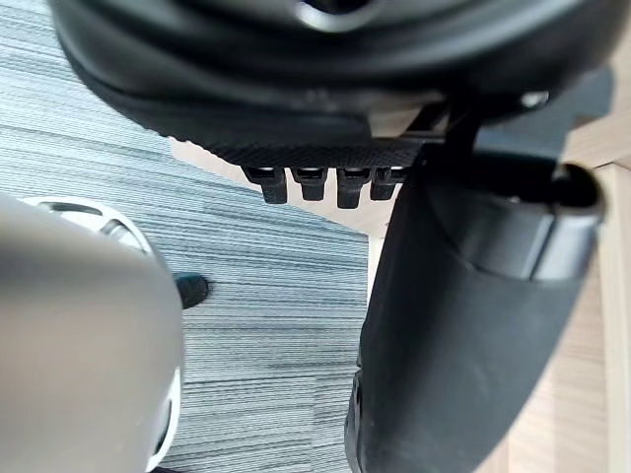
Operator: The spot at (58, 281) is how far from the camera?
Robot: 88 millimeters
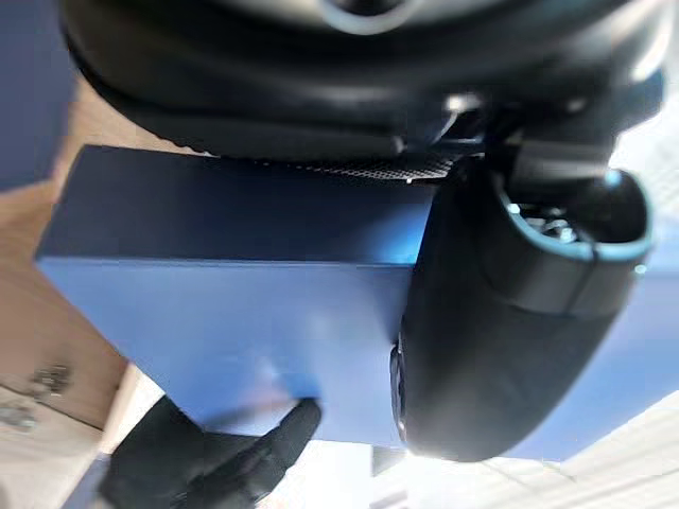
Operator: The spot at (116, 164) is how far from the camera?
Robot: 91 millimeters
